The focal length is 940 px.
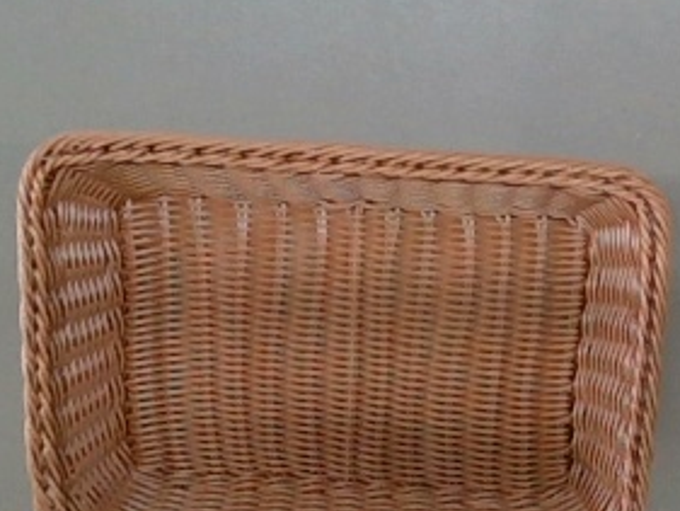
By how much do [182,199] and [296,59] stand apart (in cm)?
10.5

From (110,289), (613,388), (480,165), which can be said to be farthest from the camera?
(110,289)

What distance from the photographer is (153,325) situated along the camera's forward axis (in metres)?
0.578

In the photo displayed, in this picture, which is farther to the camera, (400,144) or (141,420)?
(141,420)

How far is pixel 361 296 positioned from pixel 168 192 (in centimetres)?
12.7

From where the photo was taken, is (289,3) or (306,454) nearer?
(289,3)

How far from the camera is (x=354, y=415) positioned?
57.6cm

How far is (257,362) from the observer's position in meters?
0.576

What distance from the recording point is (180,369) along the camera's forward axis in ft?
1.908

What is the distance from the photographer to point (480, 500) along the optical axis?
1.883 feet

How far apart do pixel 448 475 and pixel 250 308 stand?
160 millimetres

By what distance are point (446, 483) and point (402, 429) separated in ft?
0.146

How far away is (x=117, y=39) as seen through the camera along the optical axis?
55.4 centimetres

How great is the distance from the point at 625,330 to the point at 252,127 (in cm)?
24.2

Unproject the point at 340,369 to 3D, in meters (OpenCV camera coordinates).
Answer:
(0.001, 0.069, 0.572)

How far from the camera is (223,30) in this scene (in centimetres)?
54.6

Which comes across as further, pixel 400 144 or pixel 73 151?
pixel 400 144

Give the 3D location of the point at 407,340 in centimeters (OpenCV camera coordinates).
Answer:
(4.2, 5.1, 56.4)

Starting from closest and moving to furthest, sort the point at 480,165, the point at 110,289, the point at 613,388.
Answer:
the point at 480,165 → the point at 613,388 → the point at 110,289

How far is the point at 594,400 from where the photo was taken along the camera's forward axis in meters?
0.542

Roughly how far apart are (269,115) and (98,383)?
0.187m

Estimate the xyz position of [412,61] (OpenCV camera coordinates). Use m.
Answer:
(0.042, -0.110, 0.537)

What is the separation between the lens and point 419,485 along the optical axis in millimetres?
581
